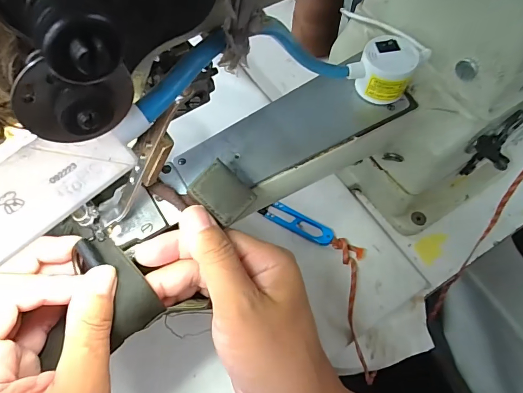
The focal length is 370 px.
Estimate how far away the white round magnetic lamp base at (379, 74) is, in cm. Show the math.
Edges: (410, 42), (360, 96)
Real size ≈ 5.1 cm
Apparent size = √((410 - 360)² + (96 - 42)²) = 74 px
Distance = focal length · real size / apparent size = 370 · 5.1 / 74 = 25.5 cm
